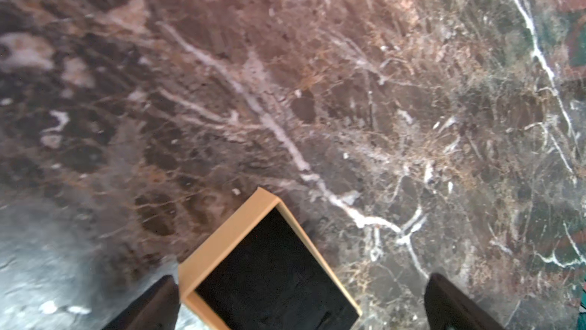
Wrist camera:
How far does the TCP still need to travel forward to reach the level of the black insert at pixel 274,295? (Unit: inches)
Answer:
0.4 inches.
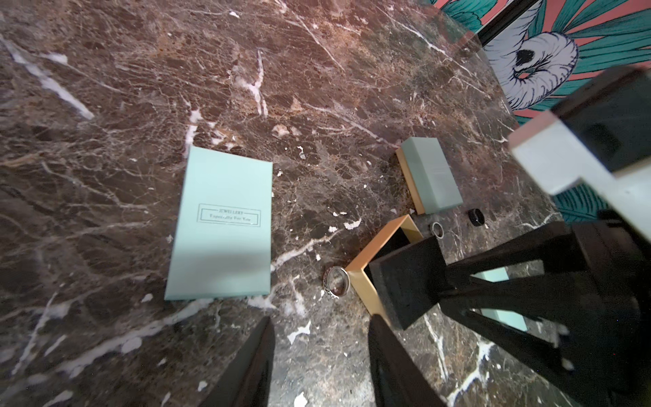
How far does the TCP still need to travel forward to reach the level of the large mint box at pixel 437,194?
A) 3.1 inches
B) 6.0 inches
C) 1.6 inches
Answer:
B
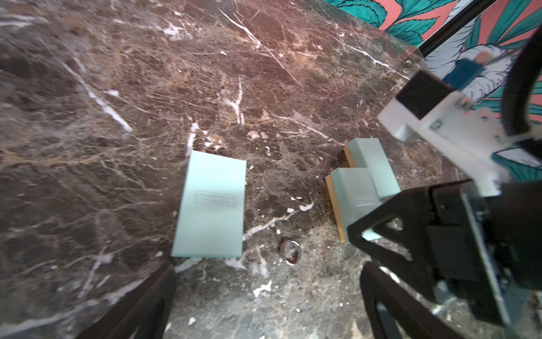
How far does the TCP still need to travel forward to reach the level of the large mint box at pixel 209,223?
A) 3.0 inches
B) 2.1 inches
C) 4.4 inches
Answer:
B
